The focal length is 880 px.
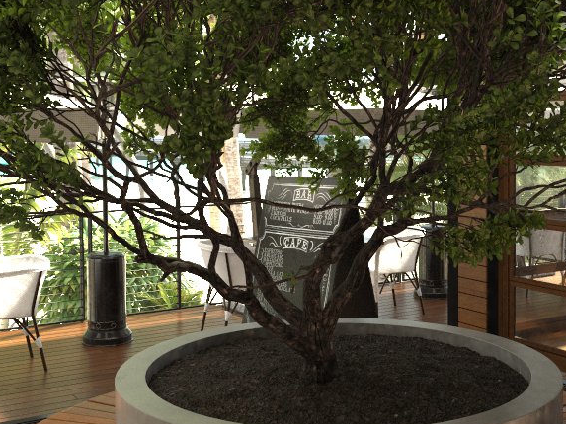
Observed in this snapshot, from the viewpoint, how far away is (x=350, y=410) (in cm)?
283

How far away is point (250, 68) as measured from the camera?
1.80m

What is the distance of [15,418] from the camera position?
540cm

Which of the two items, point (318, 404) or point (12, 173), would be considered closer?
point (12, 173)

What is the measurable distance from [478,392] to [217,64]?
173cm

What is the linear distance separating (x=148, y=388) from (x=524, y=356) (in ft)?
4.65

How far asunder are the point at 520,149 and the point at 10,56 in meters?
1.21

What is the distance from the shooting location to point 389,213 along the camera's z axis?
1995mm

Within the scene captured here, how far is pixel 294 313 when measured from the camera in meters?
3.12

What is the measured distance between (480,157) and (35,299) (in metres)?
4.89

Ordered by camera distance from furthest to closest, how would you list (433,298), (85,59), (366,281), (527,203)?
(433,298), (366,281), (85,59), (527,203)

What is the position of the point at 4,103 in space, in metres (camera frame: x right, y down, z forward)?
(-0.68, -0.27, 2.15)

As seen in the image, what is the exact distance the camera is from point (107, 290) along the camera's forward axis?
7.09m

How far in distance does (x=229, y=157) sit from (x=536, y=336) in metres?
20.4

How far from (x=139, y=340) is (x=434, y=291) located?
3072 mm

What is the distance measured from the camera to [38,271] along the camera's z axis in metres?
6.26

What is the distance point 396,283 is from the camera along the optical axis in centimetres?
967

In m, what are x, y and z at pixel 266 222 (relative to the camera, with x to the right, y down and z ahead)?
(-0.12, 0.07, 6.15)

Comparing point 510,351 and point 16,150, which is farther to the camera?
point 510,351

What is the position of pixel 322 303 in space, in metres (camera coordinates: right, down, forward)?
(0.26, 0.58, 5.66)

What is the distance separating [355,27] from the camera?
181 centimetres

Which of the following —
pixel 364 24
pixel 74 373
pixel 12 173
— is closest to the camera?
pixel 364 24
